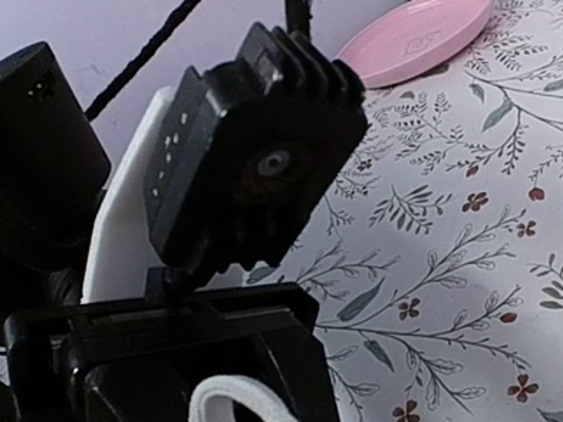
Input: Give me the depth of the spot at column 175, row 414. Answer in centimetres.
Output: That's 10.4 centimetres.
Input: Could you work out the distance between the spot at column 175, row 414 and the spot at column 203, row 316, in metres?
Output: approx 0.036 metres
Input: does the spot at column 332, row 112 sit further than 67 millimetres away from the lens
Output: yes
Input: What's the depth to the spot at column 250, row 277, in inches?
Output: Close to 14.7 inches.
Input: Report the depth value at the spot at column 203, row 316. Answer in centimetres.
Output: 13.6 centimetres, roughly.
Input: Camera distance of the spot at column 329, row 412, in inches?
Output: 4.7 inches or so.
